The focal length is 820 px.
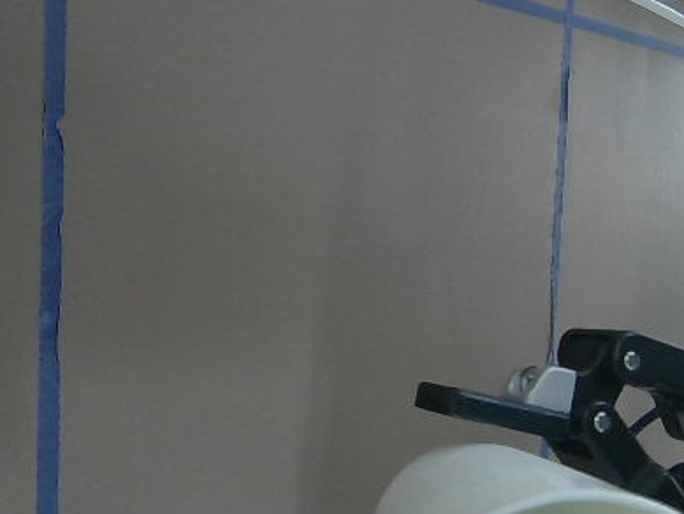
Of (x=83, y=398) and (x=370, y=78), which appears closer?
(x=83, y=398)

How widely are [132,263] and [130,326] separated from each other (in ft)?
0.096

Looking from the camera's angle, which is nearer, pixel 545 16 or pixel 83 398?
pixel 83 398

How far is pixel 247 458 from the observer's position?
430mm

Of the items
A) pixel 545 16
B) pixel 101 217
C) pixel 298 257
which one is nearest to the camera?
pixel 101 217

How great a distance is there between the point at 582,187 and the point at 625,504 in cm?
46.0

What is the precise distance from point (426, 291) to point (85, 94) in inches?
9.99

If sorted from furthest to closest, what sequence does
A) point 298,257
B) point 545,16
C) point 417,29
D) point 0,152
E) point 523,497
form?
point 545,16, point 417,29, point 298,257, point 0,152, point 523,497

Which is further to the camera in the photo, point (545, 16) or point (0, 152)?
point (545, 16)

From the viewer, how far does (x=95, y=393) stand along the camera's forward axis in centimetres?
36.6

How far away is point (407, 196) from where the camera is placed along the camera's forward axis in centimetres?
49.8

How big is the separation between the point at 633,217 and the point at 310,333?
1.203 feet

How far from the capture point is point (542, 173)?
0.597 m

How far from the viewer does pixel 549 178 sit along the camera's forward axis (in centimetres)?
60.4

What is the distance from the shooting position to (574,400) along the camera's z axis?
27.2 centimetres

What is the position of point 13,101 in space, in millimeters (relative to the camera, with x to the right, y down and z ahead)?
(-133, -63, 328)

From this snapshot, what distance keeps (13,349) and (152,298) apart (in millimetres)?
68

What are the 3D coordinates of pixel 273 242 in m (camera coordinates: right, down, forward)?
(-0.036, -0.008, 0.429)

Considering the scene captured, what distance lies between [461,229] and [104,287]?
0.839ft

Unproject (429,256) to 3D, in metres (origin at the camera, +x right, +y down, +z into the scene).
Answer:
(0.055, -0.001, 0.518)

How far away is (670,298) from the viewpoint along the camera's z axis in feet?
2.496

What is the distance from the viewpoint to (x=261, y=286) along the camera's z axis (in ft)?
1.398

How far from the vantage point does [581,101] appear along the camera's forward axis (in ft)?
2.045
